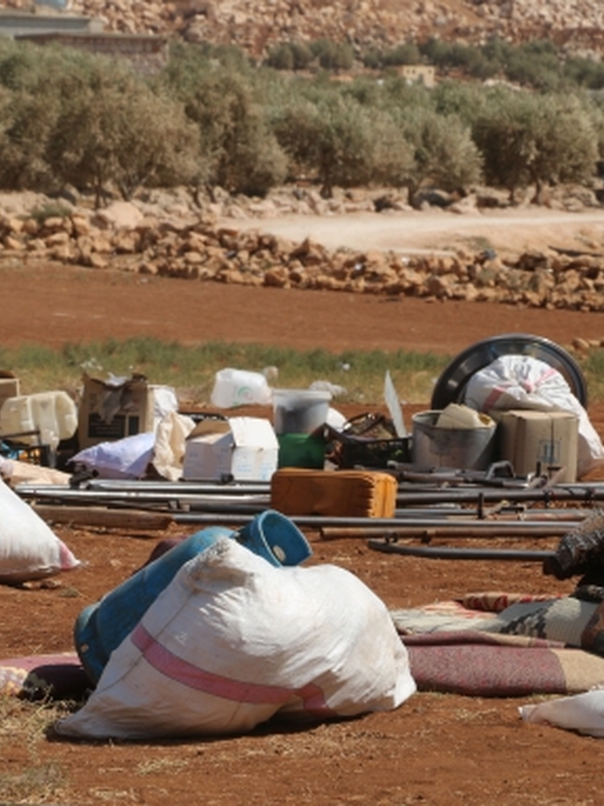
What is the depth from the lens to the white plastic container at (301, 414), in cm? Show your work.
Opposite edges: (273, 407), (329, 407)
Real span across the view ≈ 29.3 cm
Span in the image = 329 − 273 = 56 px
Focal length ≈ 3810 px
Depth = focal length × real span ÷ span in the image = 3810 × 29.3 ÷ 56 = 1993.4 cm
